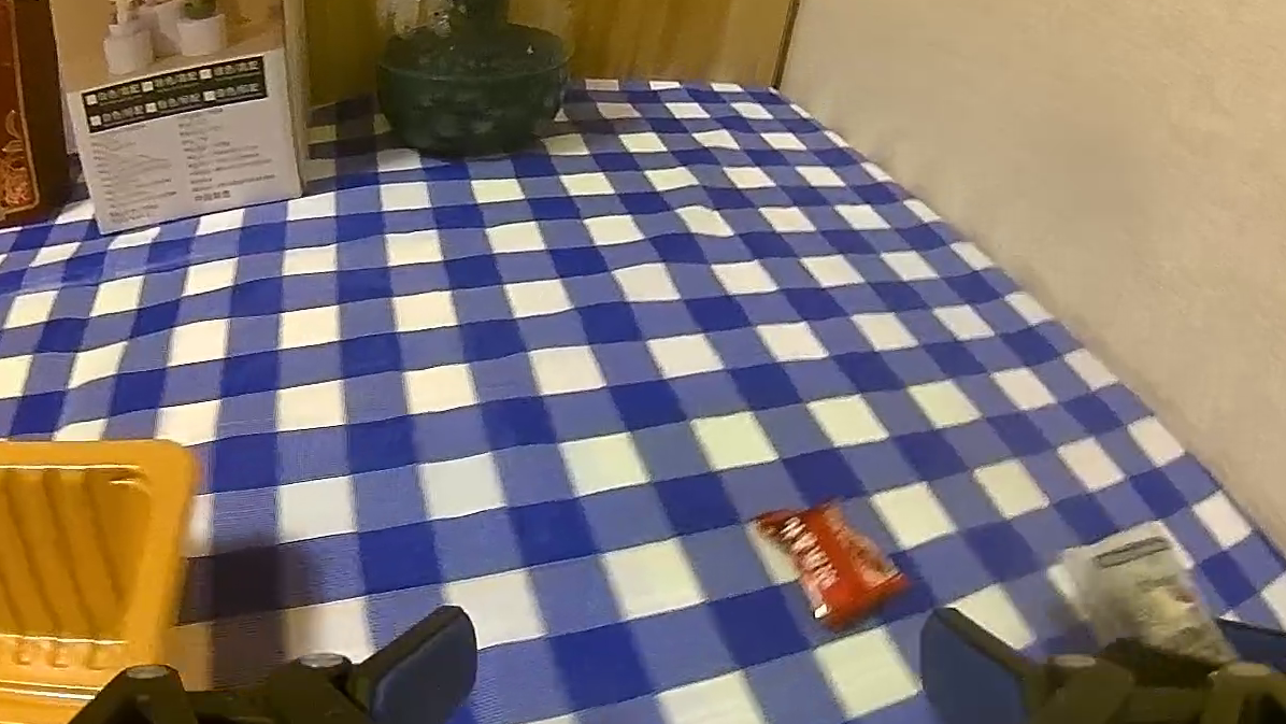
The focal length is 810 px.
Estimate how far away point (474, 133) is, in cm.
45.8
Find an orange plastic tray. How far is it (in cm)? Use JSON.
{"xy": [18, 570], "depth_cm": 18.7}
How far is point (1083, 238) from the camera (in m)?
0.42
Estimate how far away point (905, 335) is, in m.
0.41
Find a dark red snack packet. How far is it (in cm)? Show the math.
Location: (848, 580)
Edge pixels: (803, 511), (870, 611)
Apparent span = √((870 - 803)² + (611 - 511)²) = 120 px
Actual span ≈ 4.2 cm
Depth = focal length · actual span / apparent span = 810 · 4.2 / 120 = 28.4 cm
